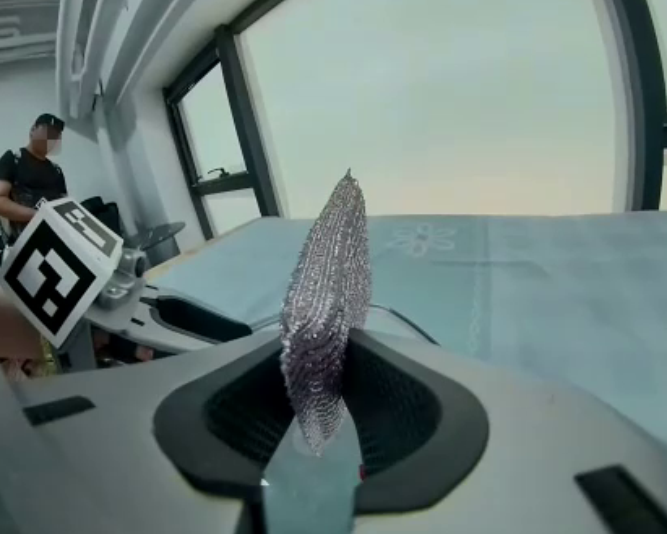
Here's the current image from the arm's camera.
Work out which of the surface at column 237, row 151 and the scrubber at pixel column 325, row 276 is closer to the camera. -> The scrubber at pixel column 325, row 276.
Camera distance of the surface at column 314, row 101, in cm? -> 94.1 cm.
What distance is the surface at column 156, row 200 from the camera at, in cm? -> 172.0 cm.
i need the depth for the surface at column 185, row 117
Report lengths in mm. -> 1515 mm.
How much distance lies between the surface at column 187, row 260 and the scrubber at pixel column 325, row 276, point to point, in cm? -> 79.4 cm.
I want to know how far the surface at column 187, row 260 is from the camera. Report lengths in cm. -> 73.1 cm.
